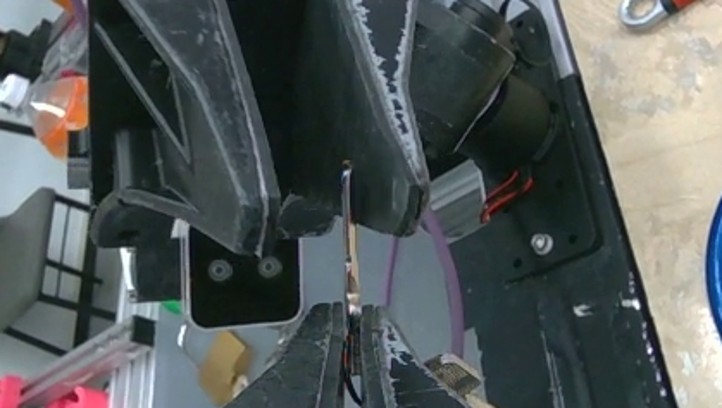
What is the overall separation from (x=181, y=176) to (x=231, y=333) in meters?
0.537

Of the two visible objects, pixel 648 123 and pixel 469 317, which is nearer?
pixel 648 123

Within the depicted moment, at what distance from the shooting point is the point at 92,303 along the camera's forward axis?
8.793 ft

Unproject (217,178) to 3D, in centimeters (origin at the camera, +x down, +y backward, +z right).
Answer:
(-0.4, -11.9, -2.3)

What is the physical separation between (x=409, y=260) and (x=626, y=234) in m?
0.165

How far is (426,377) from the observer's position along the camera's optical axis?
10.0 centimetres

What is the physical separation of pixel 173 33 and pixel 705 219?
359 mm

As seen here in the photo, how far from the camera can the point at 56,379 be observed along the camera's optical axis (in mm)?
865

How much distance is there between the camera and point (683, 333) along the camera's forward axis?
39.8 centimetres

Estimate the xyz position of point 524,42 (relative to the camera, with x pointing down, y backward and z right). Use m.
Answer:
(-0.116, -0.535, 0.117)

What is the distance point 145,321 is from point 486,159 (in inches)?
18.05

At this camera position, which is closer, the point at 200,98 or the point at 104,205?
the point at 200,98

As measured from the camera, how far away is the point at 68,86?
2.529 ft

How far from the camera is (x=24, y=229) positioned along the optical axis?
2.383 m

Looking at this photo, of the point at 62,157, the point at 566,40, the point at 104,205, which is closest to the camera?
the point at 104,205

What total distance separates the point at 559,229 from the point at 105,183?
0.331 meters

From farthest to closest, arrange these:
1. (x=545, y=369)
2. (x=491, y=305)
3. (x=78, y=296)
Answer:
1. (x=78, y=296)
2. (x=491, y=305)
3. (x=545, y=369)

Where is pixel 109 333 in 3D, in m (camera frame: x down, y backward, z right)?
(0.137, -0.798, -0.268)

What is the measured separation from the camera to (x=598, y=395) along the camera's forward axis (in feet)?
1.370

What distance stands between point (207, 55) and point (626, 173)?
378mm

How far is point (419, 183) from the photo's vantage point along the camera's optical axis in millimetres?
122

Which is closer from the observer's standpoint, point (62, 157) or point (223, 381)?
point (223, 381)

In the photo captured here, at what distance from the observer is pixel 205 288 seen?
0.258 metres
